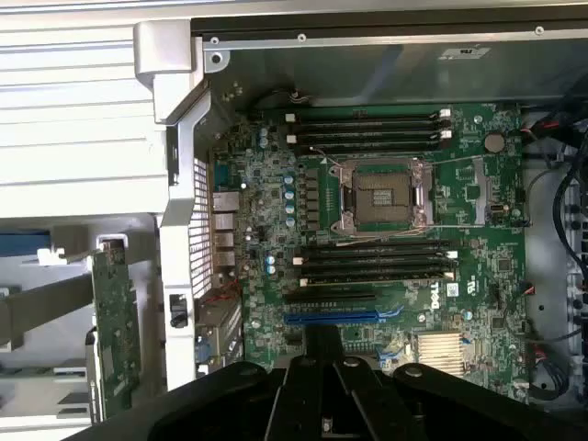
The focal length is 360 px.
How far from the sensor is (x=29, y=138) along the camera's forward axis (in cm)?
37.8

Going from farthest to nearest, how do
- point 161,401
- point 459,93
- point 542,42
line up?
point 459,93 > point 542,42 > point 161,401

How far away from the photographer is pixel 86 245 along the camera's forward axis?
37.5 centimetres

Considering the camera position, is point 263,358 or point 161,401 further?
point 263,358

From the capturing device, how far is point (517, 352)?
1.174ft

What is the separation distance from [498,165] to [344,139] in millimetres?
154

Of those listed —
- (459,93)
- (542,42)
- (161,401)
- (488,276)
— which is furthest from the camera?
(488,276)

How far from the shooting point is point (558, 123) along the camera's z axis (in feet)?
1.17

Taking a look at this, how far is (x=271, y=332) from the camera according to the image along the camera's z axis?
1.178ft

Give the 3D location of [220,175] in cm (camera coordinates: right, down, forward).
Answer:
(-6.9, -4.7, 34.7)

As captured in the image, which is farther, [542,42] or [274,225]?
[274,225]

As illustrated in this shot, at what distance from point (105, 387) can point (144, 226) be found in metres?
0.15

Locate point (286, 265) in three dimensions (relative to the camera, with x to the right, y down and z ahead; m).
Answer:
(-0.007, 0.041, 0.357)

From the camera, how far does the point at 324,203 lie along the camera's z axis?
355mm

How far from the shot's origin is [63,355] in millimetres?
373

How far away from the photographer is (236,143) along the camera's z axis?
355mm

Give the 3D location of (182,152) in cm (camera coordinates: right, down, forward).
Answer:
(-6.8, -4.5, 22.1)

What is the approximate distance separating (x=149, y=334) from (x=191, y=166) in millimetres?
232

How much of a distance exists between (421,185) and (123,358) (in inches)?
12.76

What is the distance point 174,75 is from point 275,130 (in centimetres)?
15.5

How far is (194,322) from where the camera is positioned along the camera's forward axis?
20.9 centimetres

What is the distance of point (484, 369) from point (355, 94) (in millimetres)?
297

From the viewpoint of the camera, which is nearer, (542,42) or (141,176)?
(542,42)
